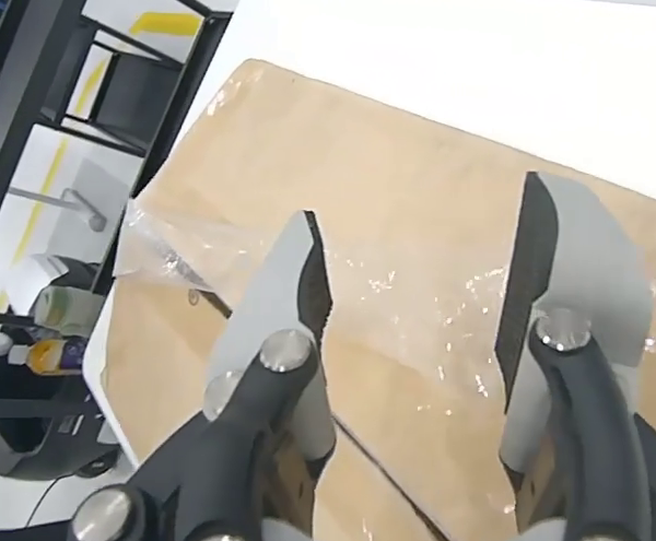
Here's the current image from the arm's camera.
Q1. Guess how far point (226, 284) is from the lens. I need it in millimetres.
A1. 271

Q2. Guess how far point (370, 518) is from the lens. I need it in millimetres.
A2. 201

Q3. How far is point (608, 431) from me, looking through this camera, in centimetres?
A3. 6.4

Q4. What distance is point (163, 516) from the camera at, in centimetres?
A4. 8.1

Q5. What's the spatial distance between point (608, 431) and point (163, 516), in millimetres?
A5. 60

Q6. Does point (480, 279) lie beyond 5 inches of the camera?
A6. yes

